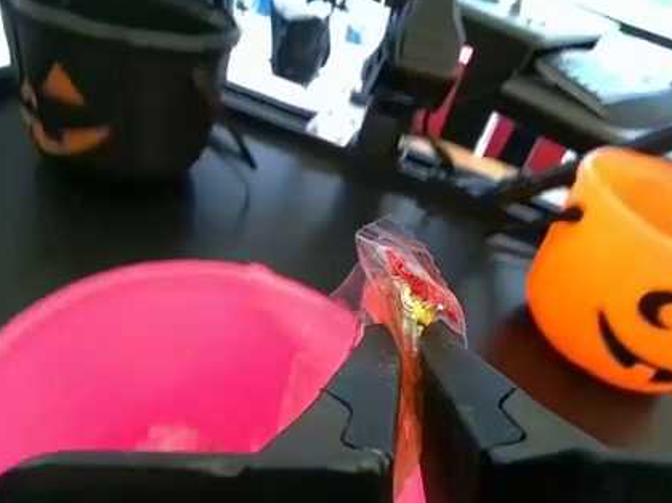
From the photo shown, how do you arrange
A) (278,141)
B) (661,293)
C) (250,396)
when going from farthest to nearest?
(278,141) → (661,293) → (250,396)

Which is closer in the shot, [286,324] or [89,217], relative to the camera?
[286,324]

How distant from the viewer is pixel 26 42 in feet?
1.137

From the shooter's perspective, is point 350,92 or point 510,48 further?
point 510,48

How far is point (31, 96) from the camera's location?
1.230 ft

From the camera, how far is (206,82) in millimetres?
392

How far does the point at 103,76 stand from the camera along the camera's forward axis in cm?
35.0

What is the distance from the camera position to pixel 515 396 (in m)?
0.072

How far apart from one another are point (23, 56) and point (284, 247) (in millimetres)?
232

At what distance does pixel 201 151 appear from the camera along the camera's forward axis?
1.473 ft

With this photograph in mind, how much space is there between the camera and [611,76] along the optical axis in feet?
3.095

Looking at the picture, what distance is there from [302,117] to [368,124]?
9.8 centimetres

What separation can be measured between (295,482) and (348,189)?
513 millimetres

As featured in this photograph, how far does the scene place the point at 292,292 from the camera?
0.709ft

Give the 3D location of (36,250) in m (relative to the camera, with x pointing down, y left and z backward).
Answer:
(-0.001, 0.206, -0.353)

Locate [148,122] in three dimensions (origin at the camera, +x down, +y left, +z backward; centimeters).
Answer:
(-9.5, 13.9, -38.3)

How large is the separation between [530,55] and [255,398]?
0.787m

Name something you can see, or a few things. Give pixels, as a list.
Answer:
- red candy packet (411, 292)
